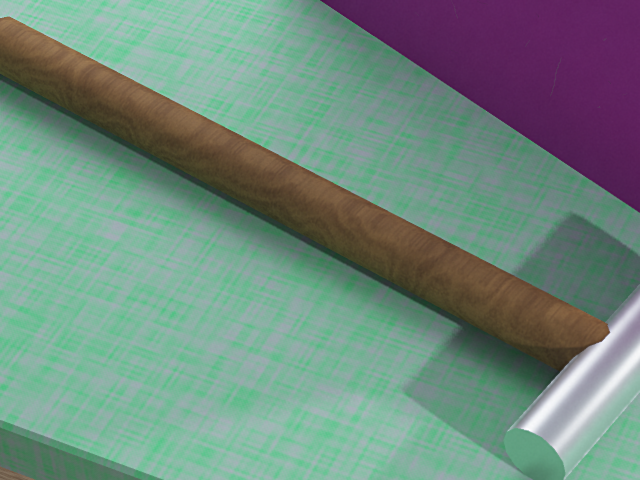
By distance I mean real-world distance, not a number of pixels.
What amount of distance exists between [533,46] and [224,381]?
0.623ft

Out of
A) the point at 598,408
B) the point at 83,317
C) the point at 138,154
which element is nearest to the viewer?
the point at 598,408

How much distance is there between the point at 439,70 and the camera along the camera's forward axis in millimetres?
932

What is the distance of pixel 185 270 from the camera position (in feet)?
2.821

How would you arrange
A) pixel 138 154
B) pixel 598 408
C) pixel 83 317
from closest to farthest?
pixel 598 408 < pixel 83 317 < pixel 138 154

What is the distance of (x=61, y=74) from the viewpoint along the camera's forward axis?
35.90 inches

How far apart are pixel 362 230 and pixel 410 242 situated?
0.021m

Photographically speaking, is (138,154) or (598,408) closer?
(598,408)

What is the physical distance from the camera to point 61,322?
0.842 meters

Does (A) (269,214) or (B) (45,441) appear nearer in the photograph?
(B) (45,441)

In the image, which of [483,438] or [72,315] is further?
[72,315]

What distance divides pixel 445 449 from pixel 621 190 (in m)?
0.151

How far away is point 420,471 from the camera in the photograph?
30.87 inches

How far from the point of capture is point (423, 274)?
0.826 meters

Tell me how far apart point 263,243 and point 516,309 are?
0.389 feet

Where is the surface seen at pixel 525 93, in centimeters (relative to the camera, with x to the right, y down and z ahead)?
(8.6, -6.2, 89.2)

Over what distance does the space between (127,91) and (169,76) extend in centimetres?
4.8

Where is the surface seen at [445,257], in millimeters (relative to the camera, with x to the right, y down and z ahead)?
(49, 7, 825)

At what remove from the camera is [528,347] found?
80.7 centimetres

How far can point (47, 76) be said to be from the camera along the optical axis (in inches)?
36.04

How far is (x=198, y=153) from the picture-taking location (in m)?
0.877

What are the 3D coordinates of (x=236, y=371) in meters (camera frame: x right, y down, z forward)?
(-0.032, 0.051, 0.821)

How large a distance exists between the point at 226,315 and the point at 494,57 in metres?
0.163
